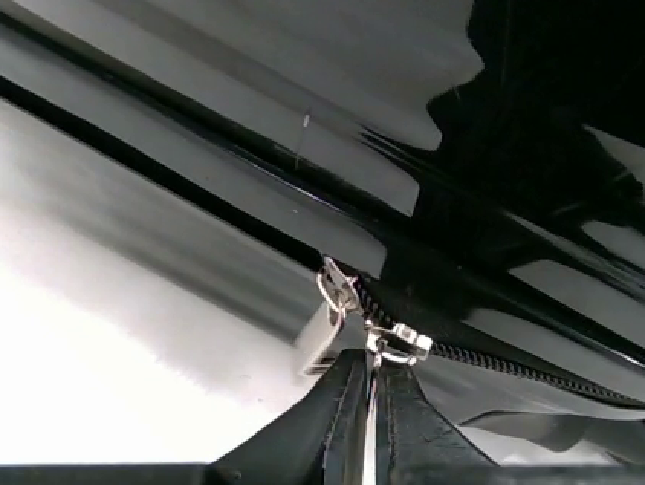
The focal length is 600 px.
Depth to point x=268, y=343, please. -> Roughly 23.9 cm.
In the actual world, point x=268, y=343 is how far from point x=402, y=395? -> Roughly 13.8 cm.
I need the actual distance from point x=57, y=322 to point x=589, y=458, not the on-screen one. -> Roughly 22.1 cm.
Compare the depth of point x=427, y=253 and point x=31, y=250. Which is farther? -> Point x=31, y=250.
